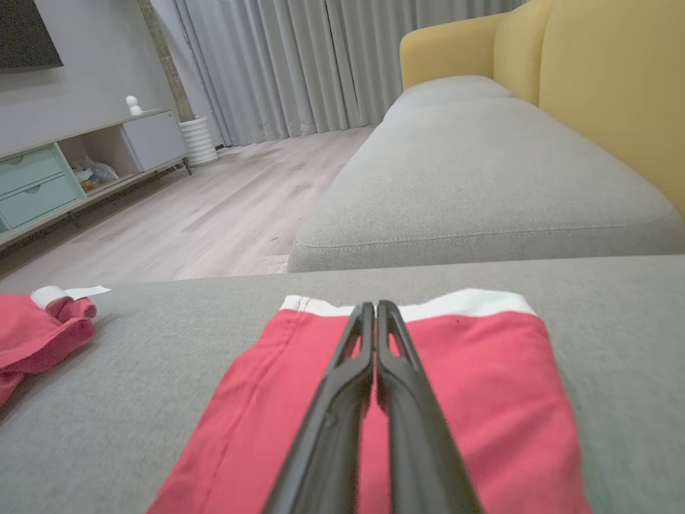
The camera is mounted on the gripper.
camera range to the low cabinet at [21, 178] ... 180.6cm
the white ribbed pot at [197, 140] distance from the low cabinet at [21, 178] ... 146.9cm
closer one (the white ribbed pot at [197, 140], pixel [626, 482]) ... Pixel [626, 482]
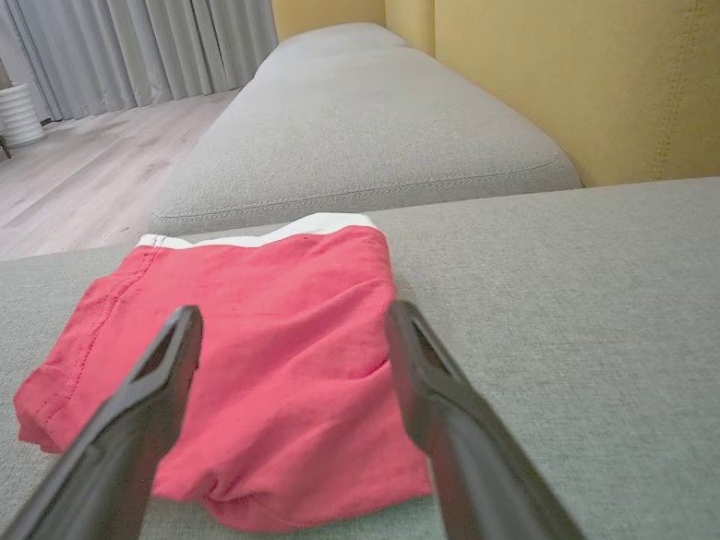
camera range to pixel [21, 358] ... 24.4cm
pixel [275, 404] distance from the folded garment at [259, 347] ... 3.3cm
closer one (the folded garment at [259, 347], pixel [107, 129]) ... The folded garment at [259, 347]
